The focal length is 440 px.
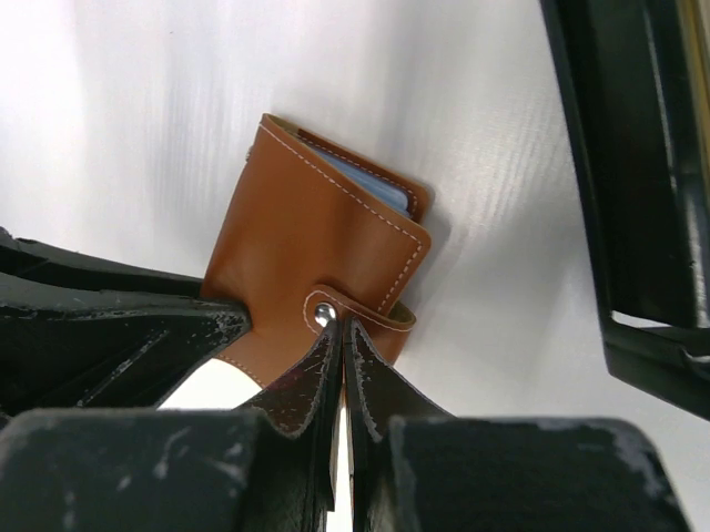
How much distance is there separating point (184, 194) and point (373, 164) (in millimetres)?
103

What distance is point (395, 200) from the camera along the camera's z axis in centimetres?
14.4

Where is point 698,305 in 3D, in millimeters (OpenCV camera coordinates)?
(64, 7, 79)

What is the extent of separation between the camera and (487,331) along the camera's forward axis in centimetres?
14.7

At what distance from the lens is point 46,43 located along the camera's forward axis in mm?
235

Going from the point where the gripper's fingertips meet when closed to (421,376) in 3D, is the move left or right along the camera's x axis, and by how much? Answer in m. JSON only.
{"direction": "right", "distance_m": 0.029}

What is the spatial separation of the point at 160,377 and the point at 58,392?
0.111 ft

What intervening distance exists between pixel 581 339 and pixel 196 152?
0.172 m

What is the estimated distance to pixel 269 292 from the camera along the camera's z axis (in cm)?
17.3

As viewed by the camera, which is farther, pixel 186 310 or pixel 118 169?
pixel 118 169

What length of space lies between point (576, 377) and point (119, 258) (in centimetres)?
23.5

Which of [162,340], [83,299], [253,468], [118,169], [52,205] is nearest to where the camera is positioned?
[253,468]

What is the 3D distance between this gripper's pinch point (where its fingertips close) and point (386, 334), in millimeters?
15

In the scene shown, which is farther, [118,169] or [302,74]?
[118,169]

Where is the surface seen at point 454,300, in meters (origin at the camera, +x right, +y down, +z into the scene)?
(0.034, 0.011, 0.151)

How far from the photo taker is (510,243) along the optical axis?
137mm

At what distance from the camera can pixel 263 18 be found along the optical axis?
16.3 cm

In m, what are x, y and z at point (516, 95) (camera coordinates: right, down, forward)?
(0.047, -0.051, 0.127)

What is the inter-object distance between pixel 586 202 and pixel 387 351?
8.4 cm

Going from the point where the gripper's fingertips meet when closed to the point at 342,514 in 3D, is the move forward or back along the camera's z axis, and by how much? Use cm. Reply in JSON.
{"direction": "back", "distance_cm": 4.5}

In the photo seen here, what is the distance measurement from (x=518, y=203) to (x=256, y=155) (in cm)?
9.4

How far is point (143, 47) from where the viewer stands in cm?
19.8

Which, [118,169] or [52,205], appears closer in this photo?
[118,169]

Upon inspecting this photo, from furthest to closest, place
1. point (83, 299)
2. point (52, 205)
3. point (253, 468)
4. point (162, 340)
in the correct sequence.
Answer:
1. point (52, 205)
2. point (162, 340)
3. point (83, 299)
4. point (253, 468)

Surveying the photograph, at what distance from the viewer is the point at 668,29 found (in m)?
0.074

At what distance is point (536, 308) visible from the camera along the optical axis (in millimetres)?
137

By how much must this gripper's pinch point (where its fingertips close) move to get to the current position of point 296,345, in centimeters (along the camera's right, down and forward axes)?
(-1.9, 1.0, 2.4)
